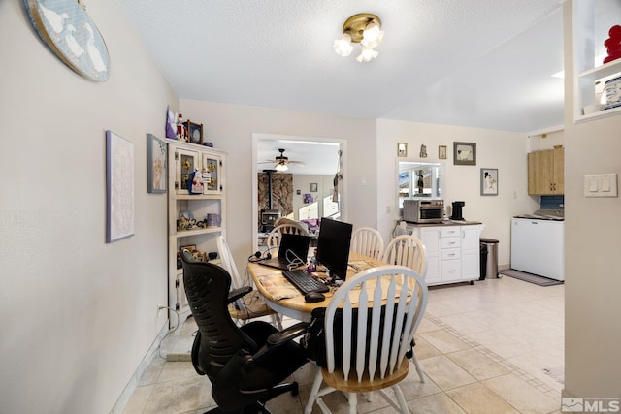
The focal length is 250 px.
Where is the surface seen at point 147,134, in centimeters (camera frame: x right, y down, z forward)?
(-122, -55, 191)

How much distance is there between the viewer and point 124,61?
1.54 metres

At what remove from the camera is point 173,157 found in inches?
95.0

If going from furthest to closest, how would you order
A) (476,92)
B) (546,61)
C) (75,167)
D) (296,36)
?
(476,92)
(546,61)
(296,36)
(75,167)

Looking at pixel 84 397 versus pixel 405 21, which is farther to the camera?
pixel 405 21

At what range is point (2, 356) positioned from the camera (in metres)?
0.73

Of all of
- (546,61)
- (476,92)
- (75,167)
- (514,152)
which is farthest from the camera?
(514,152)

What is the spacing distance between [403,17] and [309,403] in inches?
89.5

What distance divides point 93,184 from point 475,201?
196 inches

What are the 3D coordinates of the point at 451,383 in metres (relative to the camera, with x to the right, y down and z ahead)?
(0.95, 1.19, 1.71)

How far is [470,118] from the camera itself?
12.5ft

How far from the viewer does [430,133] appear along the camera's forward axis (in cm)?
410

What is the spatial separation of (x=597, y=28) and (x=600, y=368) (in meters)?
2.19

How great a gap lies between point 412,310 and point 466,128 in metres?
4.21

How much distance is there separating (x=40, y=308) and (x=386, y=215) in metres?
3.71

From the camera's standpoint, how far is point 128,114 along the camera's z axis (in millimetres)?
1591

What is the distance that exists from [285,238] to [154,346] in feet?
4.42

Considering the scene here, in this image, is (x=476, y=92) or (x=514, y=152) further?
(x=514, y=152)

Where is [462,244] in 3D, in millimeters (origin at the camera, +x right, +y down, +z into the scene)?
(2231, 556, 3723)

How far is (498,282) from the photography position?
3836 millimetres

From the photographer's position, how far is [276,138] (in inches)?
129

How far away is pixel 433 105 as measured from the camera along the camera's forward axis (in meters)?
3.25

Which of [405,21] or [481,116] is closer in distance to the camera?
[405,21]
